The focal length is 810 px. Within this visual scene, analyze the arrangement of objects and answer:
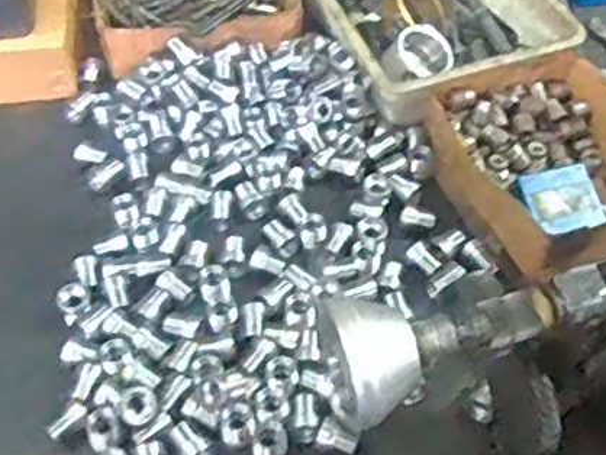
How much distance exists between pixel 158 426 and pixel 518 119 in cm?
34.6

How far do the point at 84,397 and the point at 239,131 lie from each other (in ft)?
0.779

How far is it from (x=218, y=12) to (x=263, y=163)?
0.573ft

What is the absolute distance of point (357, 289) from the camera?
0.524m

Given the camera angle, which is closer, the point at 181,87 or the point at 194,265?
the point at 194,265

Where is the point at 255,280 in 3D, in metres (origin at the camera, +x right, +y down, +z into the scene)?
(-0.031, 0.035, 0.539)

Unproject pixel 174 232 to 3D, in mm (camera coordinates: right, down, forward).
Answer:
(-89, 3, 562)

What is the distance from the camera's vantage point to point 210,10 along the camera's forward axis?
69.8 cm

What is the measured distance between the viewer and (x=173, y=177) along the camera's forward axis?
597mm

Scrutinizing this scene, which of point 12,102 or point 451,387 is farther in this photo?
point 12,102

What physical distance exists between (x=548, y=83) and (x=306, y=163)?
20.6 centimetres

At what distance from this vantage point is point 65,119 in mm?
648

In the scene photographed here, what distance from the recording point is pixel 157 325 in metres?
0.517

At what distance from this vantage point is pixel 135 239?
558mm

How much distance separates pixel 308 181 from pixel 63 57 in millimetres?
222

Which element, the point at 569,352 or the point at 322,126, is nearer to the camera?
the point at 569,352

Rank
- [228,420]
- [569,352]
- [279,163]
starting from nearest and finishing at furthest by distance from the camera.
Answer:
[569,352]
[228,420]
[279,163]

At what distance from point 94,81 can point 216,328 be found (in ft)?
0.854

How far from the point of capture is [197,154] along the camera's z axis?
612mm

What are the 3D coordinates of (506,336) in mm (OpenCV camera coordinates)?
(85, 46, 343)

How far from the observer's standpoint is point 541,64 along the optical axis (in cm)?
63.9

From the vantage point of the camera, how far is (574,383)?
0.387m

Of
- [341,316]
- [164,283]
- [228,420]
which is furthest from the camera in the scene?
[164,283]
